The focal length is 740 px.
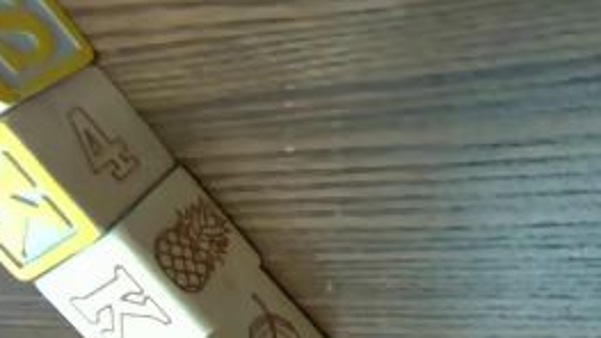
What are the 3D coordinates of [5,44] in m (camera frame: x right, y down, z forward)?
(-0.057, -0.025, 0.155)

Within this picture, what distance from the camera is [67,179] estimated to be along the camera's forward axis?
0.157 m

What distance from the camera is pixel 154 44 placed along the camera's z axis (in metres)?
0.165

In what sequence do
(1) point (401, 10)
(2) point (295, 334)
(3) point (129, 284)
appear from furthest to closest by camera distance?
1. (2) point (295, 334)
2. (3) point (129, 284)
3. (1) point (401, 10)

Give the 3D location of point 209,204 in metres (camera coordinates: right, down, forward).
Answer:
(-0.020, 0.008, 0.179)

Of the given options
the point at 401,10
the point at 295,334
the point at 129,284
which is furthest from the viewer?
the point at 295,334

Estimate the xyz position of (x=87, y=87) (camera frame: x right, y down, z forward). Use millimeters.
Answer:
(-45, -18, 170)

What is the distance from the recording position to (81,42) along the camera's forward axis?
170 mm

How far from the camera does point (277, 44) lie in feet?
0.505

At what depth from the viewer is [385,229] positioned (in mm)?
167

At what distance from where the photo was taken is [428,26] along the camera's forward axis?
139 mm

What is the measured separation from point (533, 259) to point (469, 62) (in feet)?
0.154

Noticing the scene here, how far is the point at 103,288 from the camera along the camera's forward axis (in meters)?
0.165

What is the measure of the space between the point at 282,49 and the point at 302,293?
64 millimetres

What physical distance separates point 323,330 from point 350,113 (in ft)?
0.205

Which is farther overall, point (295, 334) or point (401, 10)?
point (295, 334)

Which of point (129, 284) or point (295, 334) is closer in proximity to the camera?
point (129, 284)

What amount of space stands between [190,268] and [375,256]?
4.1 centimetres

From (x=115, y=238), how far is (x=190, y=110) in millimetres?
32

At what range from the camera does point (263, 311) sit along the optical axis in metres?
0.178

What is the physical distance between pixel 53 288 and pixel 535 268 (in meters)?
0.104

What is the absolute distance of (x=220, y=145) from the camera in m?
0.172
